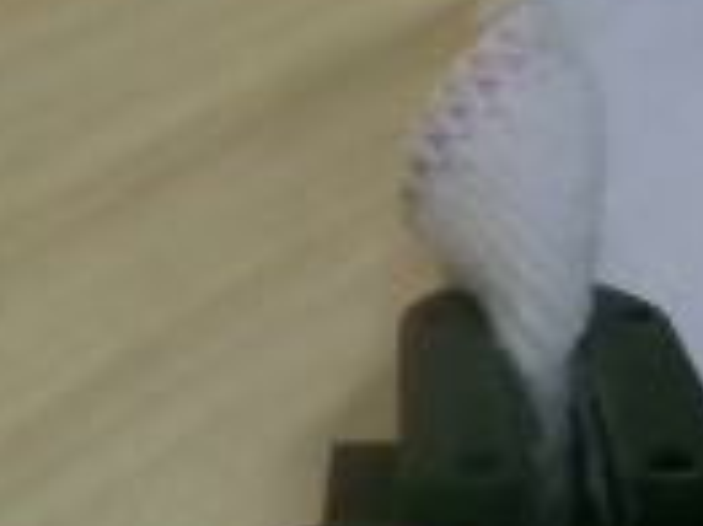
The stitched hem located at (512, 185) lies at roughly 0.113 metres from the camera.
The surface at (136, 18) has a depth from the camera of 0.149 metres.
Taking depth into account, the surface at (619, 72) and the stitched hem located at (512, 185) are 0.046 metres apart.
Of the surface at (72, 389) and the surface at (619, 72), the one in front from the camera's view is the surface at (72, 389).
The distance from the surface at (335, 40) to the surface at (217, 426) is 0.057 metres.
